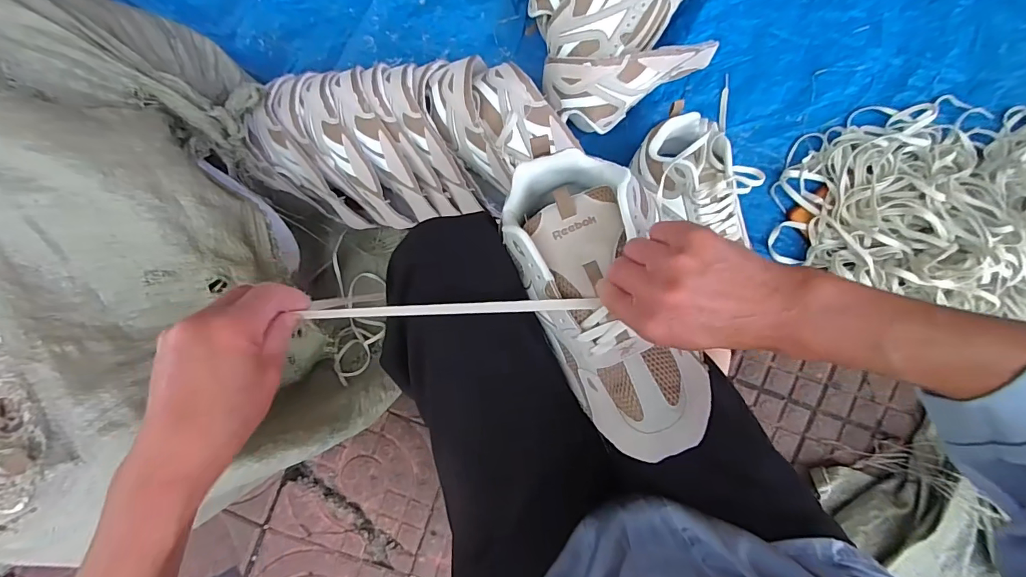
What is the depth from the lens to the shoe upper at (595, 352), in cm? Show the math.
Edge pixels: (546, 156), (662, 460)
Actual size across the line of sight ~ 25.5 cm
Size in pixels = sqrt((662 - 546)**2 + (460 - 156)**2) = 325 px
Focal length ~ 450 px
Distance = focal length * actual size / size in pixels = 450 * 25.5 / 325 = 35.3 cm
